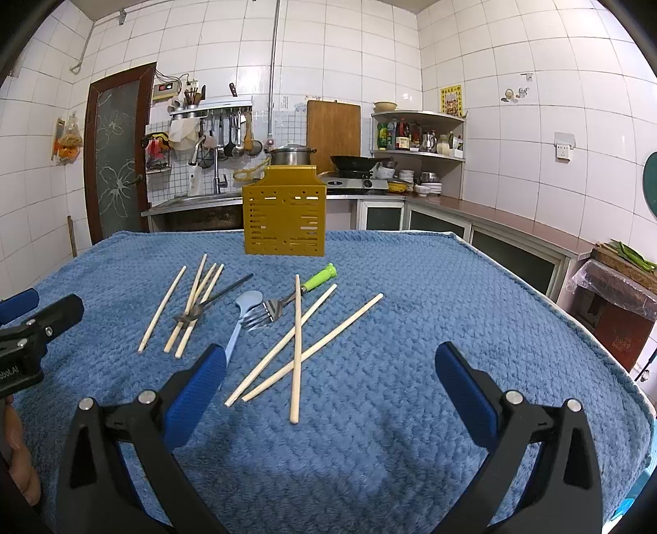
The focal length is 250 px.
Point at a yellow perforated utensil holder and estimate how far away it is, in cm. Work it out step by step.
Position in the image: (286, 204)
Edges: (243, 210), (325, 210)
Size in the image = 325 - 243 = 82 px
True size ≈ 14.9 cm
Depth = focal length * true size / size in the image = 250 * 14.9 / 82 = 45.4 cm
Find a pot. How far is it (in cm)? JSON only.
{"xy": [290, 154], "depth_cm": 135.4}
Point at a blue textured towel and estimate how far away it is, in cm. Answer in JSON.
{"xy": [380, 453], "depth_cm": 13.4}
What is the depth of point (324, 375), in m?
0.204
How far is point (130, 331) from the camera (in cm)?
22.3
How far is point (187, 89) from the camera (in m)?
1.227
